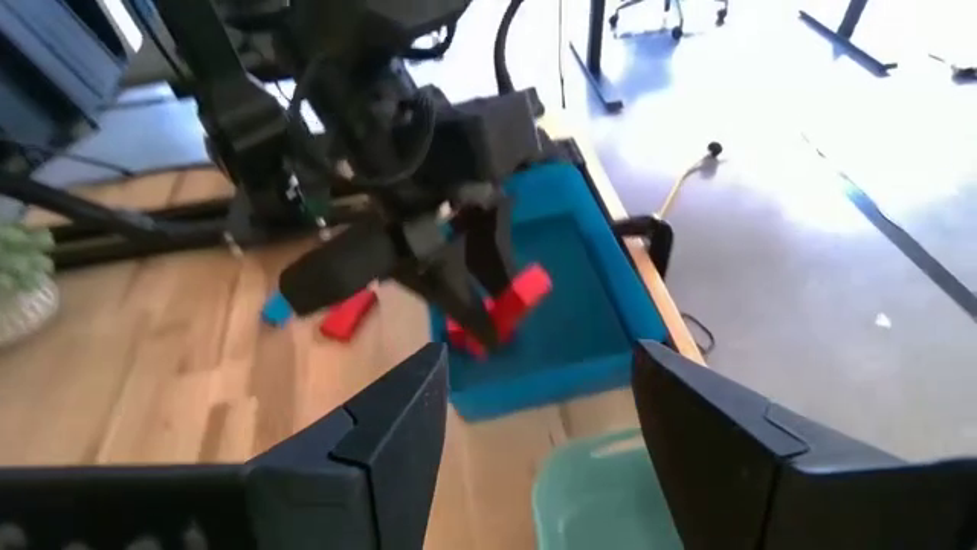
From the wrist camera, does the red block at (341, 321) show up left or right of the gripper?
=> left
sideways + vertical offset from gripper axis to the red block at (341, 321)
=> left by 0.167 metres, then down by 0.161 metres
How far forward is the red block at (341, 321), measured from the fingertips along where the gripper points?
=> 0.354 metres
